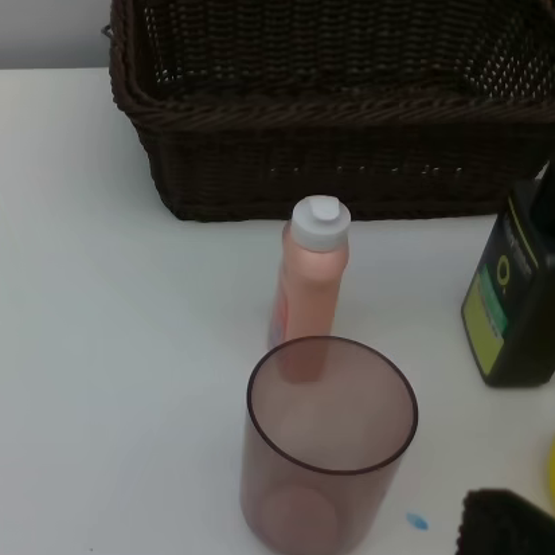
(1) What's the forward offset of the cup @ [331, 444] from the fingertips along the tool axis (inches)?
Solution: 8.8 in.
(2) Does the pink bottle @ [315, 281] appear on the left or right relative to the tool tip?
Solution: Right.
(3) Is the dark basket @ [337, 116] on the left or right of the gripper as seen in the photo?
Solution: Right.
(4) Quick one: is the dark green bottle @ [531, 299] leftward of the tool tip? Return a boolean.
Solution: False
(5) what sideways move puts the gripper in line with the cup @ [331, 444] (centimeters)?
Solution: Right by 7.3 cm.
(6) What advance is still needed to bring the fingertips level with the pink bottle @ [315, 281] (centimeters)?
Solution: 27.2 cm.
